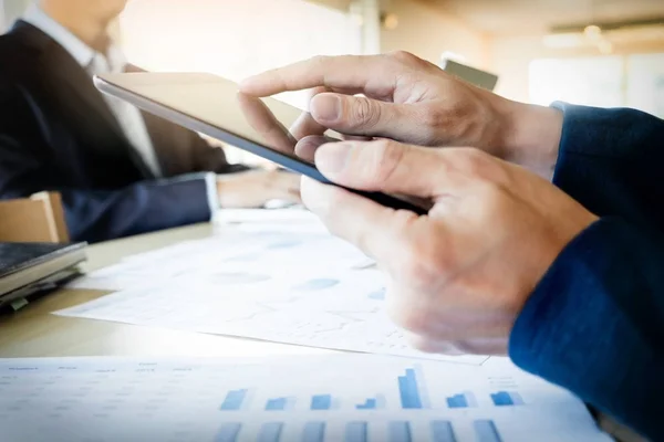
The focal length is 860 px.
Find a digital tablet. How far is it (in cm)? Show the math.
Position in the image: (227, 119)
Edge pixels: (97, 76), (426, 209)
Apparent span = √((426 - 97)² + (209 - 76)²) = 355 px
True span ≈ 20.5 cm
Distance from the camera = focal length · true span / apparent span = 860 · 20.5 / 355 = 49.7 cm
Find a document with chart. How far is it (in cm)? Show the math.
Position in the image: (258, 294)
Edge pixels: (99, 277), (484, 357)
Apparent span = √((484 - 99)² + (357 - 277)²) = 393 px
True span ≈ 28.7 cm
Distance from the camera = focal length · true span / apparent span = 860 · 28.7 / 393 = 62.8 cm
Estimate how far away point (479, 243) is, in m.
0.415
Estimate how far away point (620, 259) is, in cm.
41.1
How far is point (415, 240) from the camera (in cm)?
41.6
